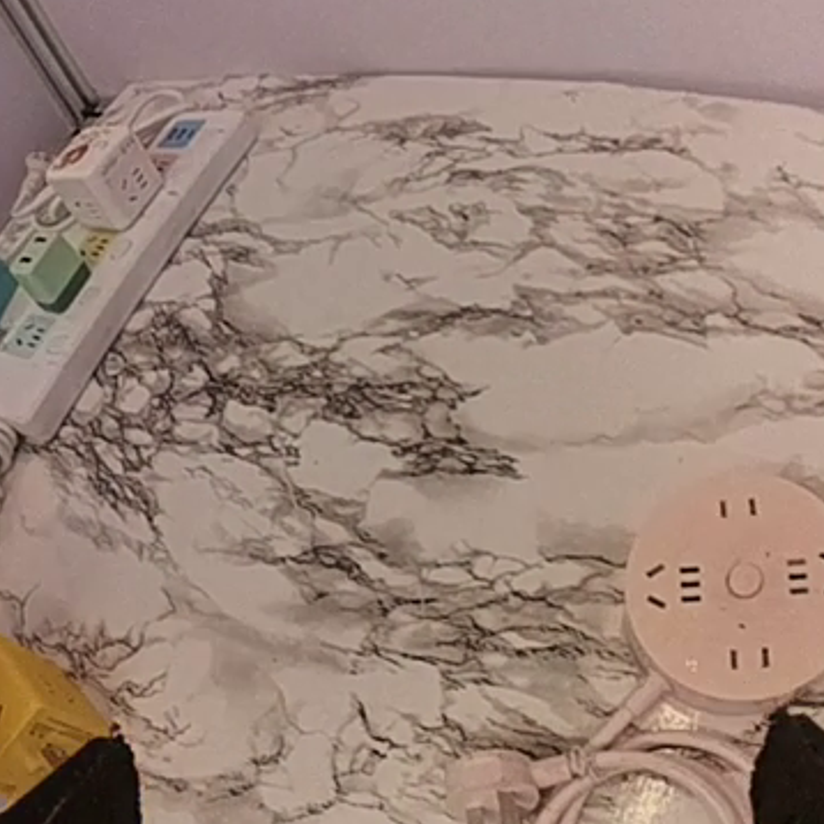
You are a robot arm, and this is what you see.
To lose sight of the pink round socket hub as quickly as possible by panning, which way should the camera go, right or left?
left
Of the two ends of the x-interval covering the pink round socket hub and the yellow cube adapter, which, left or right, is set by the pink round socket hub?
right
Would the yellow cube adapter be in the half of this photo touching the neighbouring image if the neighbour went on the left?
yes
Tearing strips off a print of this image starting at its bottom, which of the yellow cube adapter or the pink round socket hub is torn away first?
the yellow cube adapter
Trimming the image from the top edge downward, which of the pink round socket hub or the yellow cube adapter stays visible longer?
the yellow cube adapter
